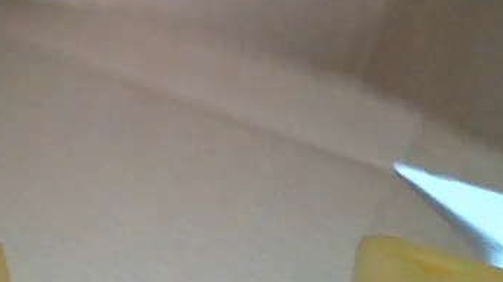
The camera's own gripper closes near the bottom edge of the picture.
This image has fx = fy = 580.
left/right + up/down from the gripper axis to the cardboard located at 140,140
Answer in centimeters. 1.8 cm left, 10.6 cm down
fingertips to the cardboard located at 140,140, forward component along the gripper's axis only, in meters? 0.190 m
